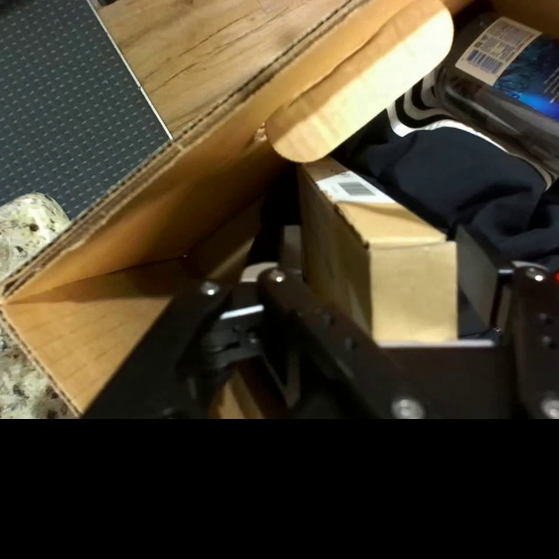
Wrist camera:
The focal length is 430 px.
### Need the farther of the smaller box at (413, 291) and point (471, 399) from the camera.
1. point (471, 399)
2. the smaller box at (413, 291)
2

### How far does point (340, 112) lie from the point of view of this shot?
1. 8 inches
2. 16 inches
1

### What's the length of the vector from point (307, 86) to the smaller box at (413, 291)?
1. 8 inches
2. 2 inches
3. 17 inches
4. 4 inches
4

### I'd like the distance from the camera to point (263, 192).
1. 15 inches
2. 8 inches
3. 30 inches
1

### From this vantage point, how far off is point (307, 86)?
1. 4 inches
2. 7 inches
2

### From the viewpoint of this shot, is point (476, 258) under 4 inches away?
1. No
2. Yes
1

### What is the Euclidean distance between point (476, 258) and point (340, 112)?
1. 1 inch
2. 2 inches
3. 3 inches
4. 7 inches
3

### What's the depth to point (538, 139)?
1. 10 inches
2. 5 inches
1

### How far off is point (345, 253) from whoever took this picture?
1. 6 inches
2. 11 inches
1

